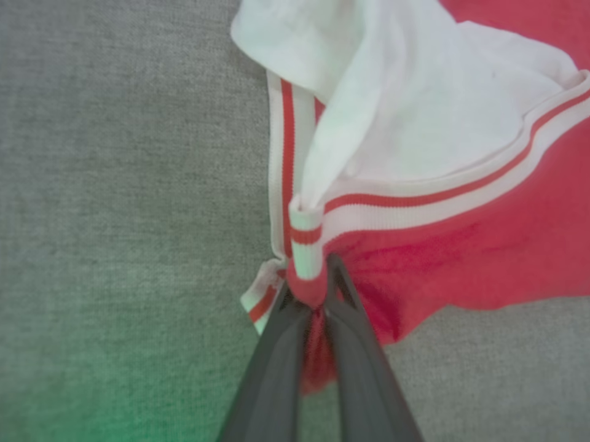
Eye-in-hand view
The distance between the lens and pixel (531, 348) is 10 centimetres.
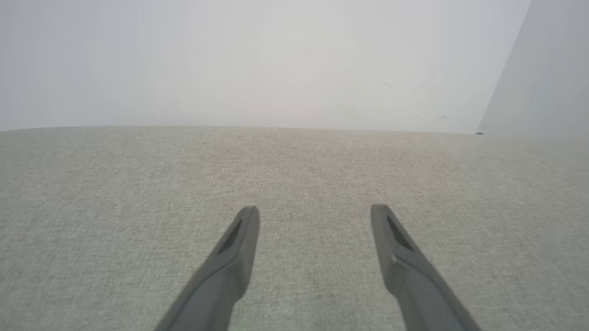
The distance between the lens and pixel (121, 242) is 20 centimetres.
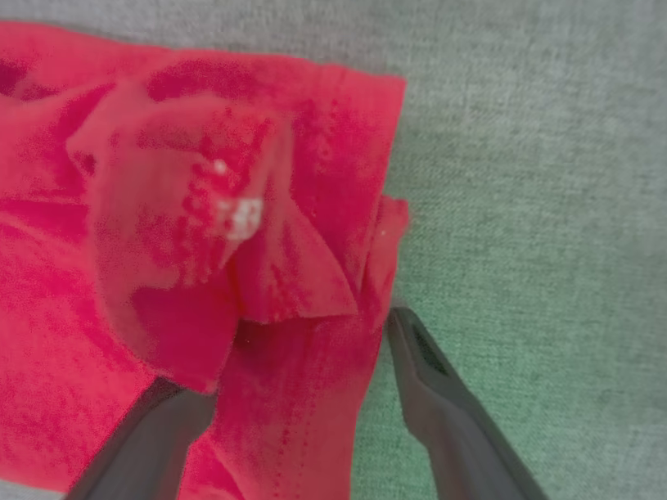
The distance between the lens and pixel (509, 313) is 10 centimetres.
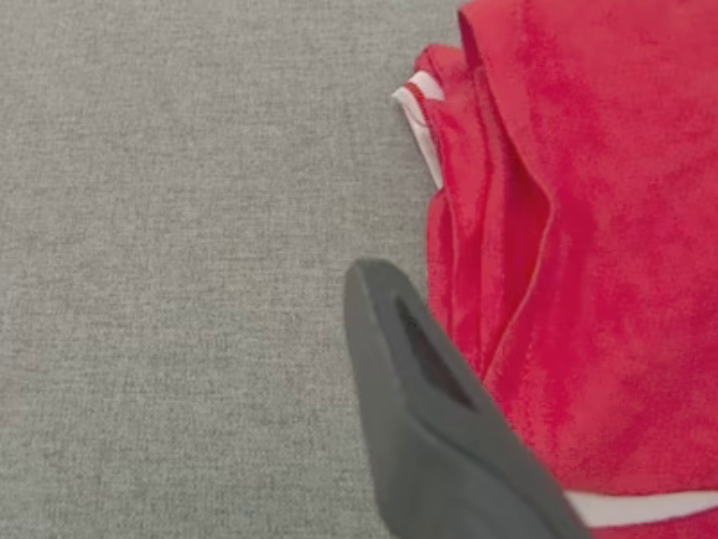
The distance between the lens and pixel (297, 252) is 25 centimetres.
